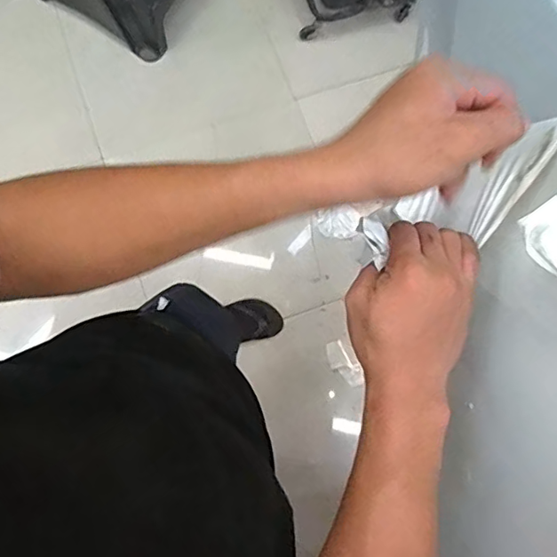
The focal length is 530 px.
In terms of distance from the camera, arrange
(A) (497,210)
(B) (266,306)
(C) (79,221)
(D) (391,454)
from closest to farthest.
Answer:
(C) (79,221), (D) (391,454), (A) (497,210), (B) (266,306)

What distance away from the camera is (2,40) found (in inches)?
67.11

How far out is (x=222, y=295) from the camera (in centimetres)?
152.2

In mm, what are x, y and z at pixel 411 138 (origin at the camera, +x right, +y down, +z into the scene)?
(73, -80, 297)

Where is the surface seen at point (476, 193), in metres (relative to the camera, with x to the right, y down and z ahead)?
(0.166, -0.075, 0.459)

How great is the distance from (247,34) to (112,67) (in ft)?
1.485

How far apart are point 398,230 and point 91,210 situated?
22.6cm

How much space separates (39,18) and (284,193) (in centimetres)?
175.6

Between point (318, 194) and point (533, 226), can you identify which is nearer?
point (318, 194)

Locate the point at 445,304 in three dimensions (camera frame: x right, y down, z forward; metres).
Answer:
(0.116, 0.016, 0.388)

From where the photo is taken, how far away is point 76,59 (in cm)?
165.6

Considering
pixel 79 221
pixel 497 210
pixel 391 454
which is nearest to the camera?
pixel 79 221

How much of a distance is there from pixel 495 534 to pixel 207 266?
98.3 centimetres

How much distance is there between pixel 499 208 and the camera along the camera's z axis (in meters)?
0.430

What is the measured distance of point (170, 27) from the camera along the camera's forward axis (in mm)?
1538

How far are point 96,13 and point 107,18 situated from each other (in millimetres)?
39

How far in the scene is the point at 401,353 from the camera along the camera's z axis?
1.264ft

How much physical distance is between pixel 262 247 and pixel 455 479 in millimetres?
919

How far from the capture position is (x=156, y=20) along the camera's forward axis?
149.3 cm

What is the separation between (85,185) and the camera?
0.329 m

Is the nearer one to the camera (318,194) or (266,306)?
(318,194)

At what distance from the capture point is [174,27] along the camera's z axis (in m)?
1.548

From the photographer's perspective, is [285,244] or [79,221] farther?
[285,244]
